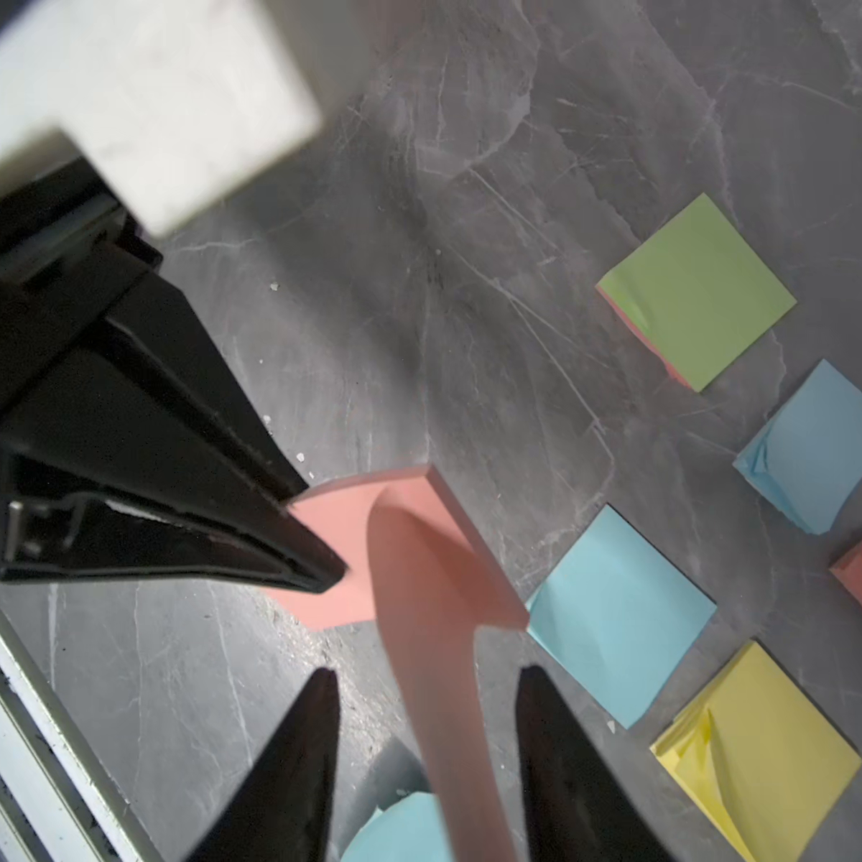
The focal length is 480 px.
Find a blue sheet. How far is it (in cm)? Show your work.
Pixel: (619, 615)
Edges: (567, 670), (669, 562)
Apparent size = sqrt((669 - 567)**2 + (670 - 562)**2) = 149 px
Actual size ~ 7.6 cm
Depth = focal length * actual size / apparent size = 480 * 7.6 / 149 = 24.5 cm
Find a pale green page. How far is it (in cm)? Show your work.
Pixel: (696, 292)
Edges: (650, 238), (746, 347)
Apparent size = sqrt((746 - 650)**2 + (347 - 238)**2) = 145 px
Actual size ~ 7.4 cm
Depth = focal length * actual size / apparent size = 480 * 7.4 / 145 = 24.5 cm
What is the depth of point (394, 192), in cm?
27.6
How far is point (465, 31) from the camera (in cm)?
28.0
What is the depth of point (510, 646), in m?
0.260
